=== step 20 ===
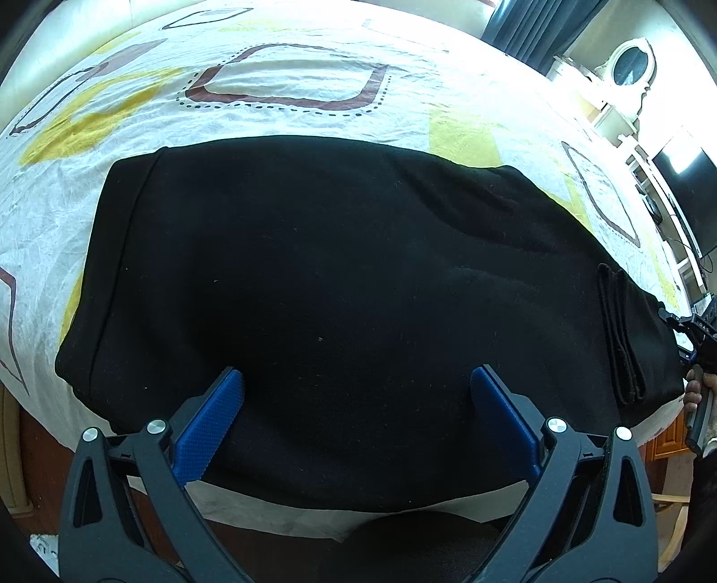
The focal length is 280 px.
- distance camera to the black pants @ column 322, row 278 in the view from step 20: 115 millimeters
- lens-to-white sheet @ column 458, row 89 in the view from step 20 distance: 313 millimeters
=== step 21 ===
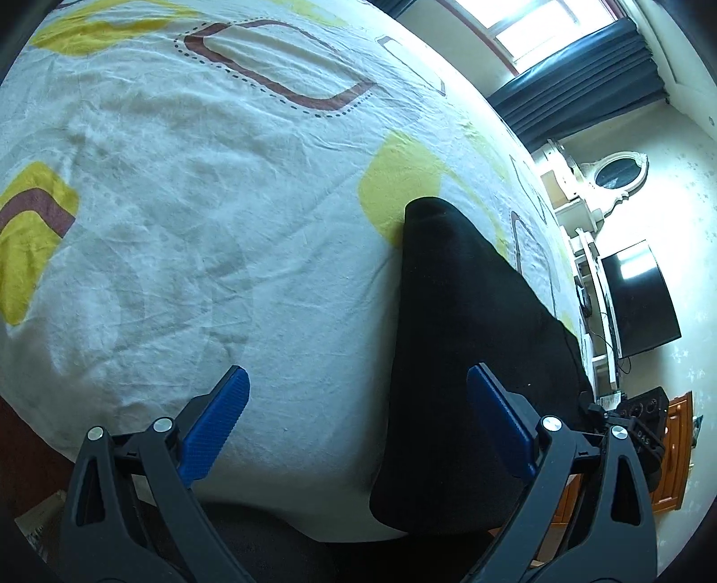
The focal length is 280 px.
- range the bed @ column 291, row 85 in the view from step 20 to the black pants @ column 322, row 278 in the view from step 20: 230 millimeters
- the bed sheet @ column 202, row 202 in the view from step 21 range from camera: 124 millimeters
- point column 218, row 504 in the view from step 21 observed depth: 84 millimeters
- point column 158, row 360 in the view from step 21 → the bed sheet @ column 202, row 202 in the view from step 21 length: 83 millimeters
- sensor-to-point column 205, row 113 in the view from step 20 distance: 178 millimeters
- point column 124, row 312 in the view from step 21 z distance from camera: 89 millimeters
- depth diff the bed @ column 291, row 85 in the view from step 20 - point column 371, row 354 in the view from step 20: 104 millimeters
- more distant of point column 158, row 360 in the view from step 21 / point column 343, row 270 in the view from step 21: point column 343, row 270 in the view from step 21
